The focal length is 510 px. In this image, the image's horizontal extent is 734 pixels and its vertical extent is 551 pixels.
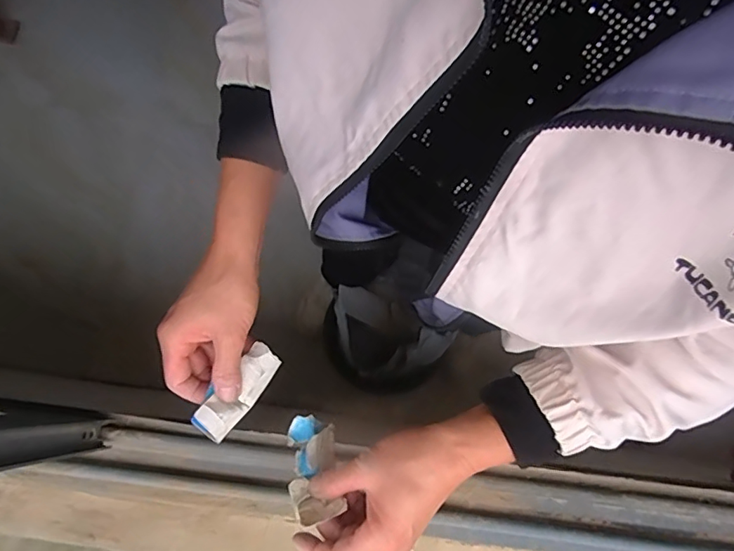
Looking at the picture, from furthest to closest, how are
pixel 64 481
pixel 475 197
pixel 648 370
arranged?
pixel 64 481
pixel 648 370
pixel 475 197

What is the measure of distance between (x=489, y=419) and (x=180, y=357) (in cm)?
24.7

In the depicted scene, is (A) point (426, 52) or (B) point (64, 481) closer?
(A) point (426, 52)

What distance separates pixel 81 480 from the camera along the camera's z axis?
51.9 cm

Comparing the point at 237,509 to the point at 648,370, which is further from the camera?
the point at 237,509

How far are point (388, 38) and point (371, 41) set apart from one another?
0.012 metres

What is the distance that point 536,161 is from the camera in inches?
10.11

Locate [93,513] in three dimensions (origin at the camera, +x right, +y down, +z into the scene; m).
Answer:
(-0.288, 0.250, 0.527)

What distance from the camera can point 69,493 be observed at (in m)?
0.519

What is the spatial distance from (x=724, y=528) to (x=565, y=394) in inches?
12.12

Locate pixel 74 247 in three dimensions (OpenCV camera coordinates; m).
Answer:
(-0.972, -0.092, 1.659)

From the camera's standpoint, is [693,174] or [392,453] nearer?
[693,174]

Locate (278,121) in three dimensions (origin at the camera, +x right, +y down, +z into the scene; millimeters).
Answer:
(-62, -107, 355)

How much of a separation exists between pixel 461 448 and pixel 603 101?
261 millimetres

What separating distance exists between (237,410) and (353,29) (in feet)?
1.016

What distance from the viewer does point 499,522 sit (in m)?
0.510

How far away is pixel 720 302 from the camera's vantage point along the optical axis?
0.751 feet

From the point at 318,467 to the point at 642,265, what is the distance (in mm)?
296

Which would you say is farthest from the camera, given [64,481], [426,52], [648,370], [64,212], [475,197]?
[64,212]

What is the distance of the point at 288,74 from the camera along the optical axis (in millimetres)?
323

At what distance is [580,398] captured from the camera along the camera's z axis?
359 mm

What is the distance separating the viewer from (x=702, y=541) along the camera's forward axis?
0.525m

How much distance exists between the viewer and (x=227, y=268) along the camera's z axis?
405 mm
